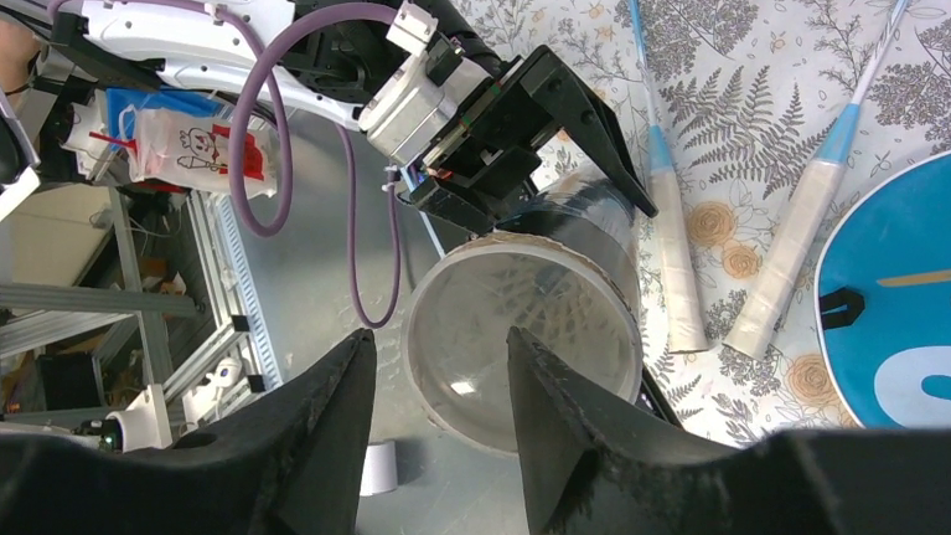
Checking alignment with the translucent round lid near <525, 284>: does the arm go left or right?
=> right
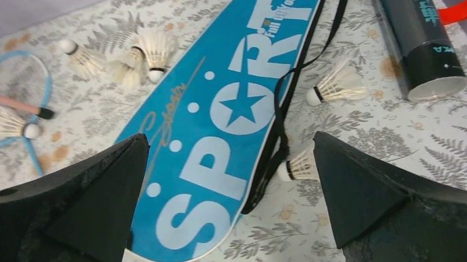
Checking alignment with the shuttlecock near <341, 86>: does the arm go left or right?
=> right
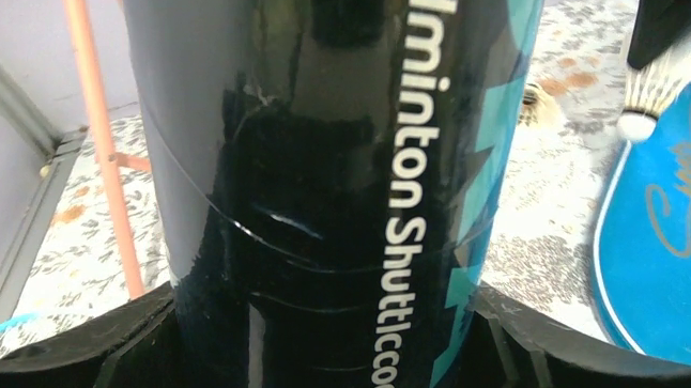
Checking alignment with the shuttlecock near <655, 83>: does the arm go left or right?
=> right
